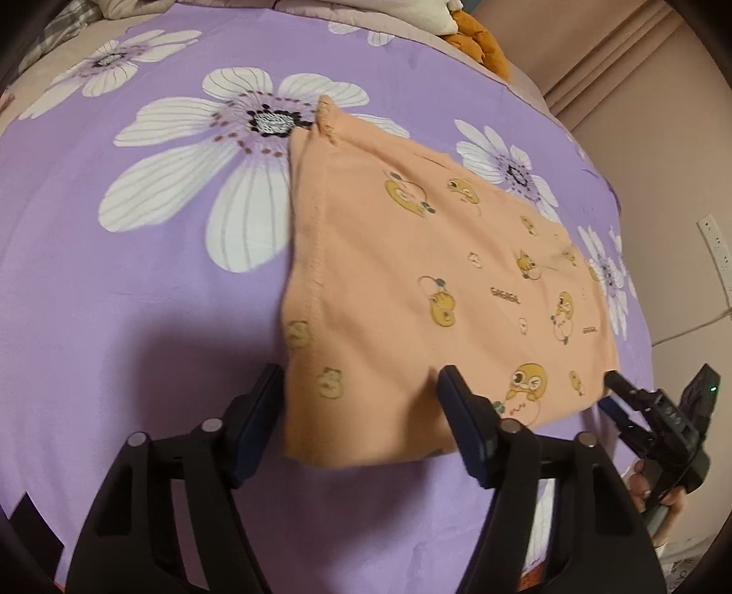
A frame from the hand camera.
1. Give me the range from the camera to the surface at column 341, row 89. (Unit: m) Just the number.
0.237
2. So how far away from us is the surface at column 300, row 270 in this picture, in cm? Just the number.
12.5
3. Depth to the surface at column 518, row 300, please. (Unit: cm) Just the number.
18.1
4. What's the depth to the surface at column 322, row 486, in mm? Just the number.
98
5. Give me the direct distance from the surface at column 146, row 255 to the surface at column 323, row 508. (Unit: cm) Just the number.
14.0
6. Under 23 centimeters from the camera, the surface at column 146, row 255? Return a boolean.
True
